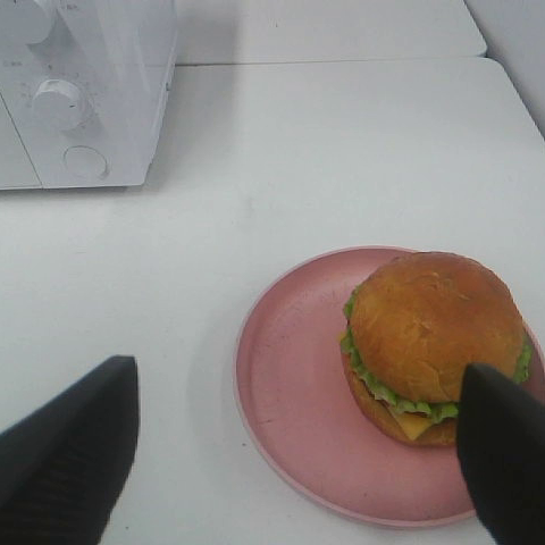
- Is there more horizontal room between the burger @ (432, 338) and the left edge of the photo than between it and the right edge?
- Yes
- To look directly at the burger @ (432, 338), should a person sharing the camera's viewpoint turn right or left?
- Right
